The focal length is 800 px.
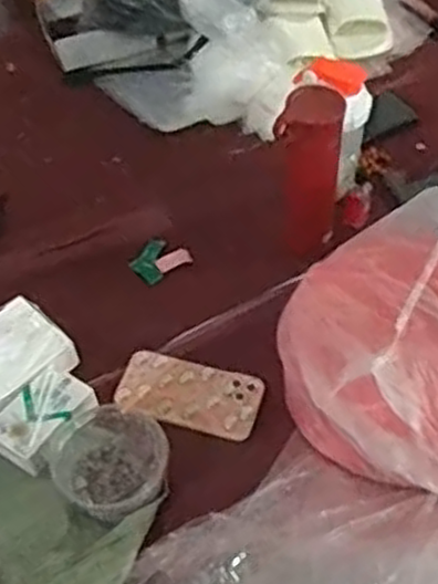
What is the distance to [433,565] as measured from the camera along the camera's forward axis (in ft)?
2.404

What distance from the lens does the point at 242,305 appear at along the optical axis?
3.185ft

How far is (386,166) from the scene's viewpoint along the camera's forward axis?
1132 mm

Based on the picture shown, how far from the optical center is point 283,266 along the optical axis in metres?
1.000

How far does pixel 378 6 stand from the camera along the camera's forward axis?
131.7 cm

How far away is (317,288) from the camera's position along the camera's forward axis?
797 millimetres

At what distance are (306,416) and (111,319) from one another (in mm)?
278

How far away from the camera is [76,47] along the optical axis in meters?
1.256

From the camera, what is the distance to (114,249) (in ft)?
3.386

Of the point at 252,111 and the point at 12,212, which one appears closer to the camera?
the point at 12,212

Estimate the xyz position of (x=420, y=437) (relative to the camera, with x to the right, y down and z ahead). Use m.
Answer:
(0.175, 0.125, 0.670)

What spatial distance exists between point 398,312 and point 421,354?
5.8 cm

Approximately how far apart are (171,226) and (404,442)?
476mm

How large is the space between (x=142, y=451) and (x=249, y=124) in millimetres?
562

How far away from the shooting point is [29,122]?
3.911 ft

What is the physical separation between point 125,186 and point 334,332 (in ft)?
1.590

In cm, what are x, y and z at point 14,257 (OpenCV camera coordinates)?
(-25.2, -4.0, 103.2)

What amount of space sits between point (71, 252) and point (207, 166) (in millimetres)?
232

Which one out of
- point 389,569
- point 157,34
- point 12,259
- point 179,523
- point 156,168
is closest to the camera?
point 389,569

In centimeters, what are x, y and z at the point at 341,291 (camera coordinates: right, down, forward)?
(12.1, 0.0, 78.6)

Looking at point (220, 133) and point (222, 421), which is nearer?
point (222, 421)

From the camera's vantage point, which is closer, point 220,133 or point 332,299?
point 332,299

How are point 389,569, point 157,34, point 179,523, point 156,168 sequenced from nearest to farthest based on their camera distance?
point 389,569 < point 179,523 < point 156,168 < point 157,34
